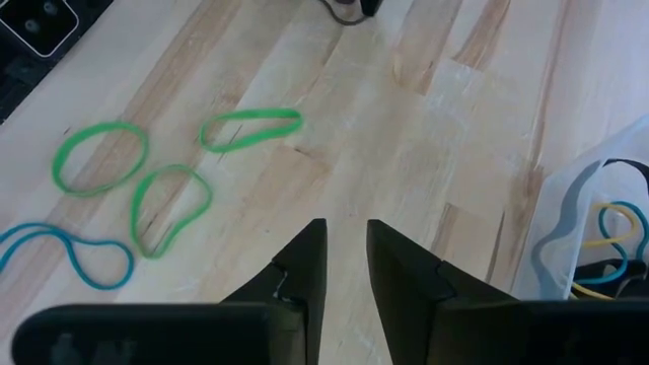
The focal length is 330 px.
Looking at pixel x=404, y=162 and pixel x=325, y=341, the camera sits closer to pixel x=325, y=341.
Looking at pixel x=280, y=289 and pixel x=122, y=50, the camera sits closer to pixel x=280, y=289.
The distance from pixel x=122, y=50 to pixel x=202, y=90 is 75 mm.
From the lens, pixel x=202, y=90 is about 259 mm away.
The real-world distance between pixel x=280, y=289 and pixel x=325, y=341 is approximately 170 mm.
